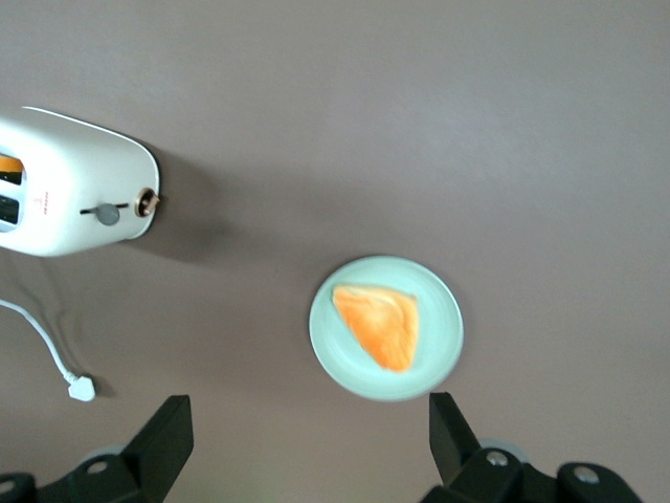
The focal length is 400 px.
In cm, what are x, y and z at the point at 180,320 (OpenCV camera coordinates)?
(-23.3, 10.0, 59.0)

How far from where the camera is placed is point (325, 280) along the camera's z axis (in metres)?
0.548

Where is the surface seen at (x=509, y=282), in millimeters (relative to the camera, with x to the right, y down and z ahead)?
(219, 39, 519)

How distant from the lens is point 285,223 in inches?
21.24

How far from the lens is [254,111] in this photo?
0.513m

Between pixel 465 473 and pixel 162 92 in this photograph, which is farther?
pixel 162 92

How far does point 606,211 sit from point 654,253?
0.080 m

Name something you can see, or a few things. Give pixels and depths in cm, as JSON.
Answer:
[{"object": "grey button", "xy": [107, 216], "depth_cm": 42.8}, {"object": "toaster", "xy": [74, 184], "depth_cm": 39.9}]

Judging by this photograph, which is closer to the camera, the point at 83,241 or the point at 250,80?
the point at 83,241

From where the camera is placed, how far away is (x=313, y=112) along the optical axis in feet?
1.654

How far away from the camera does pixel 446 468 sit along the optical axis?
11.8cm

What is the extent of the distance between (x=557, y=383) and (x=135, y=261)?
0.612 meters

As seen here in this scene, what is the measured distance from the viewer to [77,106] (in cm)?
54.0

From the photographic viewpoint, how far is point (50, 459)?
678mm

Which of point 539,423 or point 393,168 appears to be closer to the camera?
point 393,168

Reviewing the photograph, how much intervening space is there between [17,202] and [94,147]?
0.095m

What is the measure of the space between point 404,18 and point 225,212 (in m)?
0.328

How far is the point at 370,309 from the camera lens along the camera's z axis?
513mm
